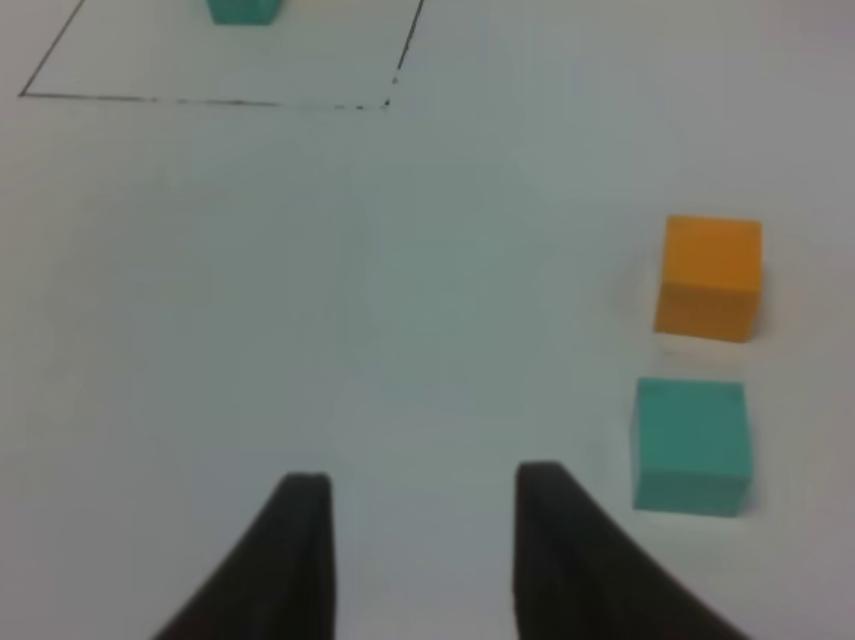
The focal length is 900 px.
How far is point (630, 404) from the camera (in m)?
0.395
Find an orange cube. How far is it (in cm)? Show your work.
Position in the image: (709, 275)
Endpoints: (705, 338), (717, 217)
Span in the image = sqrt((717 - 705)^2 + (338 - 217)^2) = 122 px
Real span ≈ 5.4 cm
Depth = focal length * real span / span in the image = 900 * 5.4 / 122 = 39.8 cm
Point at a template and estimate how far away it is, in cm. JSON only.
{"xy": [419, 21], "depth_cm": 58.6}
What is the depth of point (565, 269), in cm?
44.6
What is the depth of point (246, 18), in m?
0.593
